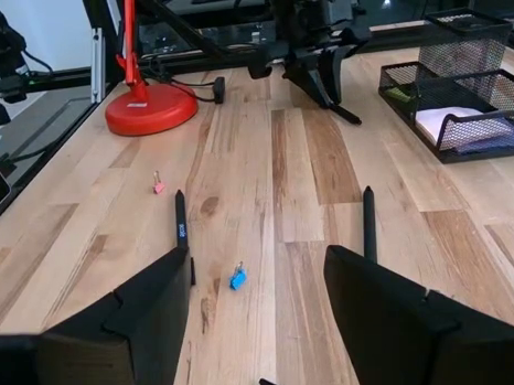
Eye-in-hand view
TCP approach distance the organizer at column 513, row 130: 28 cm
the organizer at column 513, row 130 lateral offset from jaws: right 28 cm
the blue clip at column 238, row 277/the pink clip at column 158, row 181 closer to jaws: the blue clip
